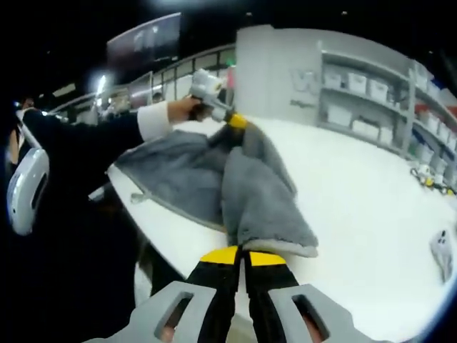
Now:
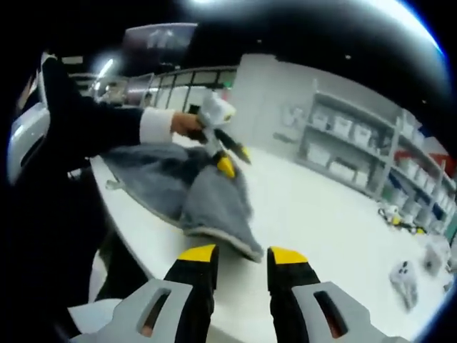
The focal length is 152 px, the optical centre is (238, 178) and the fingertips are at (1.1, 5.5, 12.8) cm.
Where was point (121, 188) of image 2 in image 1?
[149, 198]
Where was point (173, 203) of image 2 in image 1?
[210, 202]
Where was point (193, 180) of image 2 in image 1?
[223, 169]
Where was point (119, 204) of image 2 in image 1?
[150, 218]
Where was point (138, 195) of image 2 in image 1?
[169, 202]
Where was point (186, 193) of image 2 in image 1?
[220, 186]
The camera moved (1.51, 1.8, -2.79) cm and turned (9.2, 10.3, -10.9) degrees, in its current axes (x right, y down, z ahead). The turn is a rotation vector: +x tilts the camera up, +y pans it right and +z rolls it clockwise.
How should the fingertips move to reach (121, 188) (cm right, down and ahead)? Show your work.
Match in image 1: (149, 198)
Lens distortion: too large to triangulate
Depth by eye ≈ 22.8 cm
Right of the camera ≈ -22.4 cm
Down from the camera ≈ 1.9 cm
Offset = (right, down, depth) − fingertips = (-22.4, 1.9, 22.8) − (1.1, 5.5, 12.8) = (-23.5, -3.6, 10.0) cm
Would the fingertips close on that exact spot? no
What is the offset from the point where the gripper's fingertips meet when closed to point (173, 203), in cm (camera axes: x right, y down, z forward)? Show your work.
Match in image 1: (210, 202)
Lens distortion: too large to triangulate
Depth by eye ≈ 24.3 cm
Right of the camera ≈ -11.1 cm
Down from the camera ≈ 4.3 cm
Offset = (right, down, depth) − fingertips = (-11.1, 4.3, 24.3) − (1.1, 5.5, 12.8) = (-12.2, -1.2, 11.5) cm
Would the fingertips close on that exact spot? no
